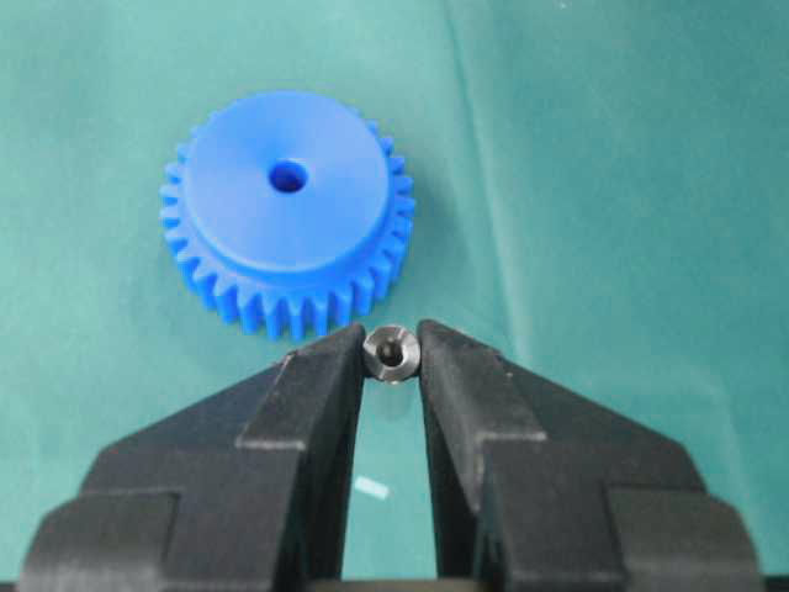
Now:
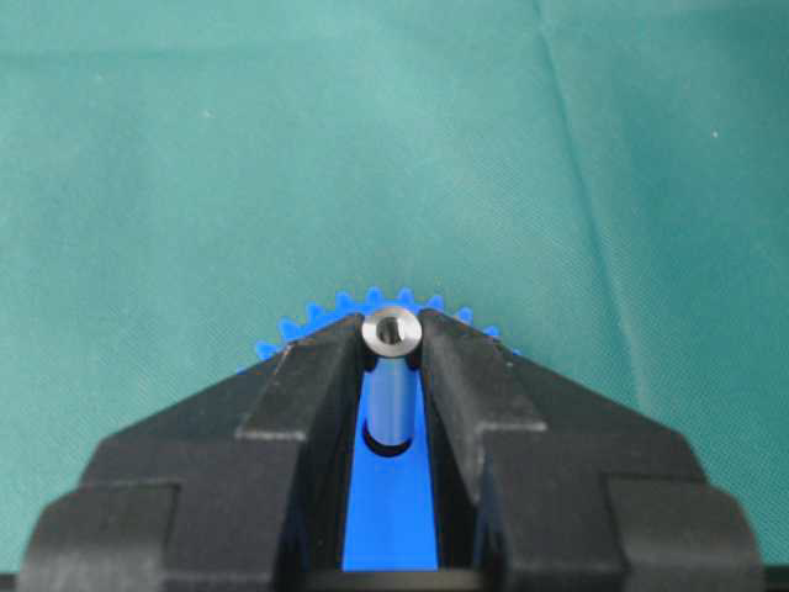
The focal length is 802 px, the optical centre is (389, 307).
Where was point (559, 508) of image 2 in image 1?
on the gripper
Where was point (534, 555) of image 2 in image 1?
on the gripper
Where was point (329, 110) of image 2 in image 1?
out of view
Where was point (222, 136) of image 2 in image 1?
out of view
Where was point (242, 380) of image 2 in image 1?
on the gripper
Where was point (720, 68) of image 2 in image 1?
out of view
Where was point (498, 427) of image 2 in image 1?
on the gripper
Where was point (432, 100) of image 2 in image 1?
out of view
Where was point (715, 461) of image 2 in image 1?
[518, 193]
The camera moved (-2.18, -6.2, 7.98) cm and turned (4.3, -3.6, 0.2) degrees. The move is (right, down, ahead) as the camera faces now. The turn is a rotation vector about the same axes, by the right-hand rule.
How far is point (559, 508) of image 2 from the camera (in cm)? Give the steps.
In image 1: it moves with the camera, so can't triangulate
Depth ≈ 7.7 cm
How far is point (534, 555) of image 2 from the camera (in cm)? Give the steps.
In image 1: it moves with the camera, so can't triangulate
Depth ≈ 7.2 cm
